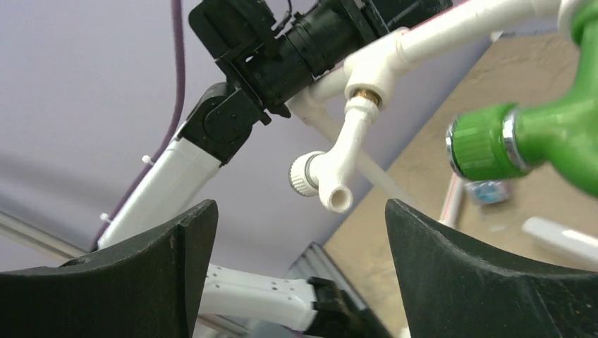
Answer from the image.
| the white faucet at (331,165) L-R distance from jaws | right: 21 mm |
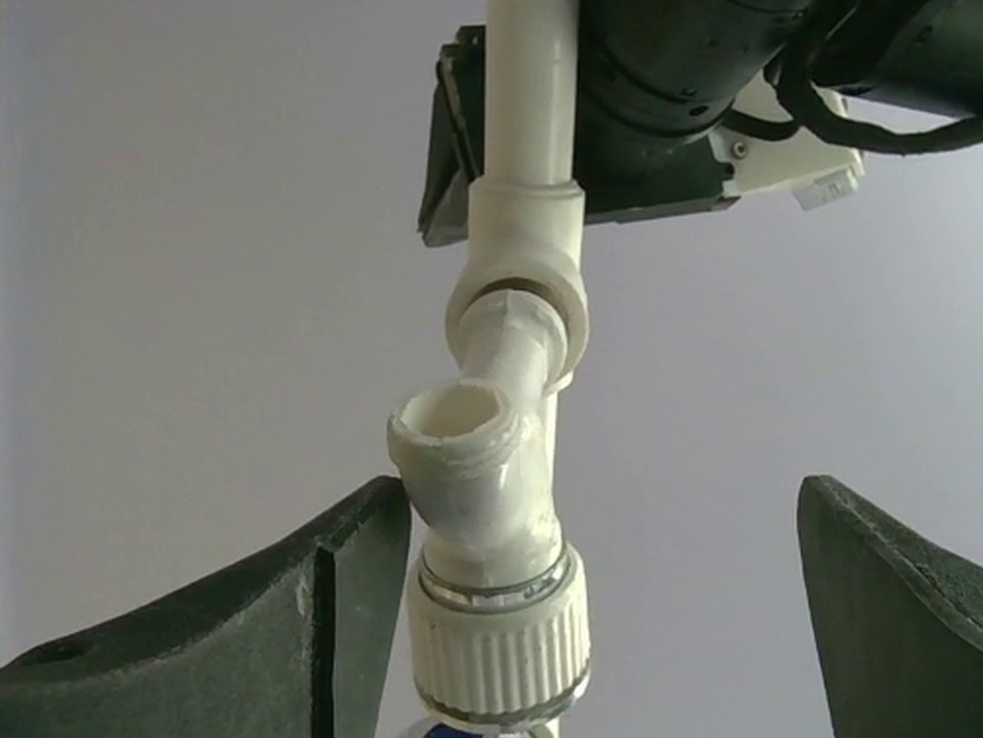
| the white faucet at (495,505) L-R distance from jaws | left: 19 mm |
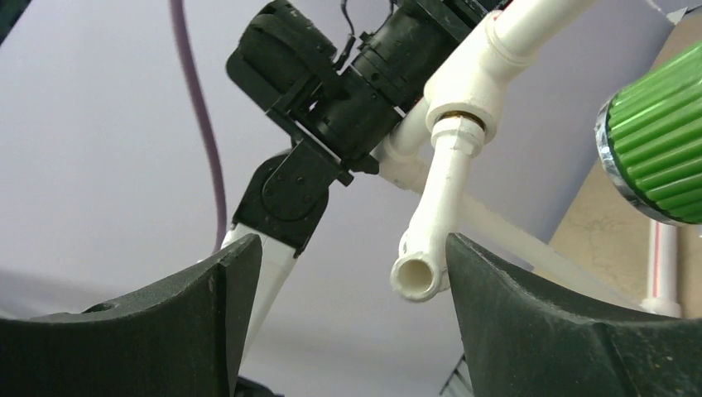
| the white faucet at (436,217) L-R distance from jaws | right: 37 mm |
